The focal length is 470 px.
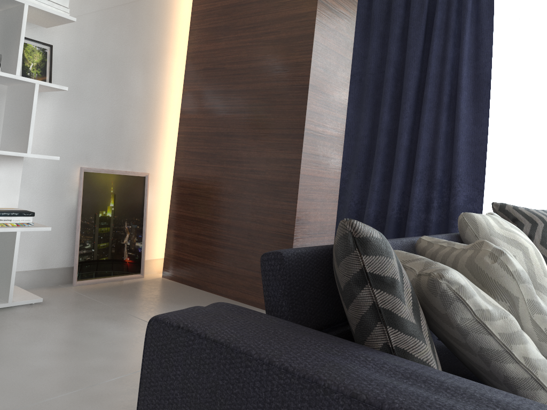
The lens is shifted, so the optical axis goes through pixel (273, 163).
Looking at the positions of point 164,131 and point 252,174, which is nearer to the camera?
point 252,174

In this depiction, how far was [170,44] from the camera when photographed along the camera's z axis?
3305 mm

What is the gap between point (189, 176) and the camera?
10.3 ft

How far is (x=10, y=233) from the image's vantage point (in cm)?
229

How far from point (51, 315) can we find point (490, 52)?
3.44m

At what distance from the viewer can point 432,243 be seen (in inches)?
52.6

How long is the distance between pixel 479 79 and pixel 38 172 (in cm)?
316

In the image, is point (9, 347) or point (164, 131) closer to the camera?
point (9, 347)

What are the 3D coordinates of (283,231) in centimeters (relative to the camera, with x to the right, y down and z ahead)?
(6, 39, 264)

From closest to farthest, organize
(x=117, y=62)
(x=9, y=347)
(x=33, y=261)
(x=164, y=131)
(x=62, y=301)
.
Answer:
(x=9, y=347)
(x=62, y=301)
(x=33, y=261)
(x=117, y=62)
(x=164, y=131)

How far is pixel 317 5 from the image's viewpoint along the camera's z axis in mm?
2643

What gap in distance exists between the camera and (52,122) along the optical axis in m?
2.67

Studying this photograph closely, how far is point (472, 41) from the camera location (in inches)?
147

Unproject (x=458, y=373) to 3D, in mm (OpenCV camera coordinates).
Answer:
(451, 516, 1153)

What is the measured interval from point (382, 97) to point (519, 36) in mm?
1118

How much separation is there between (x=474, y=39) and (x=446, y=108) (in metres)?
0.58

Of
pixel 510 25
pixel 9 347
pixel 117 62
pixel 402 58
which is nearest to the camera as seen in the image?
pixel 9 347

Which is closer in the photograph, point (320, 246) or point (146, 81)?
point (320, 246)

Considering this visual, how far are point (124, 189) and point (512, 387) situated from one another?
2.63 m

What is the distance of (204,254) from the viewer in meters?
2.99

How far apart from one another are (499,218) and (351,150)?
2.40 metres

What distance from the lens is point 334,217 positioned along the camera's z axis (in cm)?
294

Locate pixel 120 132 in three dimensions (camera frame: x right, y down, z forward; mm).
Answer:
(-982, -194, 3027)
